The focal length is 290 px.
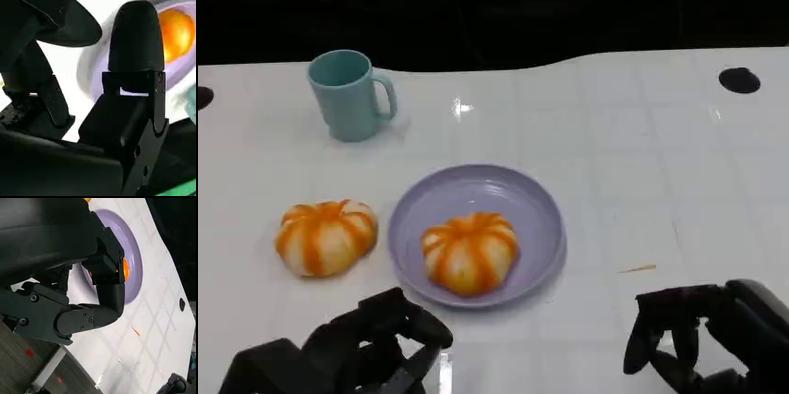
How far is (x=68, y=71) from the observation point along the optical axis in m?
0.332

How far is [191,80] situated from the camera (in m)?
0.531

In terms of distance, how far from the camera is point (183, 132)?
100.9cm

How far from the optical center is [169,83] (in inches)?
17.53

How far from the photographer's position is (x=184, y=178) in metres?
0.926

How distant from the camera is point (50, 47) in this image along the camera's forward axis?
29.3 cm

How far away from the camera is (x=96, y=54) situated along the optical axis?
332mm

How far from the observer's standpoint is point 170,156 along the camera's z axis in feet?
3.128

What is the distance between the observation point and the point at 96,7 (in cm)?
28.0
